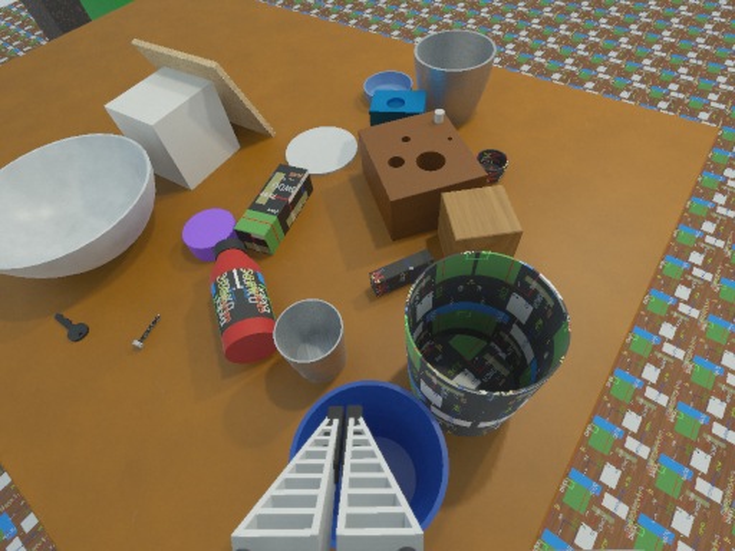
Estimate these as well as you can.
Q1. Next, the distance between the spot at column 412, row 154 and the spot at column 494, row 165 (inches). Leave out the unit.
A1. 4.7

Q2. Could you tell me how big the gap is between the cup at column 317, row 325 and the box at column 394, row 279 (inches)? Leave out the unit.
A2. 2.1

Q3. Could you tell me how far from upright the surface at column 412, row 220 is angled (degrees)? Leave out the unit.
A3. 0

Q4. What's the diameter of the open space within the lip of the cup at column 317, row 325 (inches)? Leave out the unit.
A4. 2.0

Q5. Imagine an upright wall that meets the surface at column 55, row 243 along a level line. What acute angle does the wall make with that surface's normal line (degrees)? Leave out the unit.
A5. 15

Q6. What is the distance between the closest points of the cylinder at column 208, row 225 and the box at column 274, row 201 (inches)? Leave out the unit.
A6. 0.3

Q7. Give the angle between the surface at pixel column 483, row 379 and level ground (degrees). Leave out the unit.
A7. 0

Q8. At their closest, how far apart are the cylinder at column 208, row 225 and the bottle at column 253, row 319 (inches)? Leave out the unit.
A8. 0.5

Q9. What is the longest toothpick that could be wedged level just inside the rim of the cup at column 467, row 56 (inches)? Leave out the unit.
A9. 3.5

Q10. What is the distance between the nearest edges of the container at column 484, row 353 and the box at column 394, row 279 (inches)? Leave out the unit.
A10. 2.4

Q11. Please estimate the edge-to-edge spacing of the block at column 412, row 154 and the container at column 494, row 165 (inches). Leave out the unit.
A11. 0.8

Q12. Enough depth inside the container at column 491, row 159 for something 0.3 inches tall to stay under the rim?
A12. Yes

